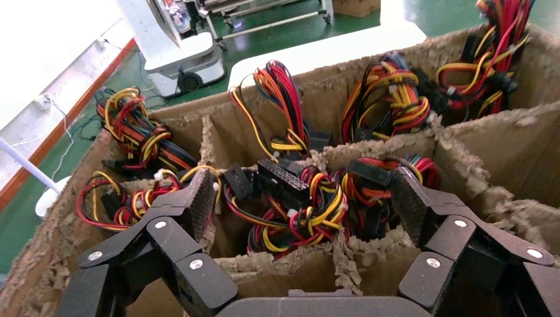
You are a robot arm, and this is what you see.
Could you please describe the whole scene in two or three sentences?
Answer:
A two-fingered black gripper is held over a worn cardboard box split into compartments, several of which hold bundles of red, yellow, orange and black cables with dark connectors. Behind the box are a green floor, a white wall-like surface with a reddish-brown strip along its base, and some pale equipment and metal frames.
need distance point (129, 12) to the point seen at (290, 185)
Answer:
242.3 cm
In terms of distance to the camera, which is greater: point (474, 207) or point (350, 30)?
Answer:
point (350, 30)
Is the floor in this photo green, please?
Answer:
Yes, it is green.
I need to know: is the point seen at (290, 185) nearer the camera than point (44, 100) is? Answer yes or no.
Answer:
yes
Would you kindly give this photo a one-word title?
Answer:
Cables
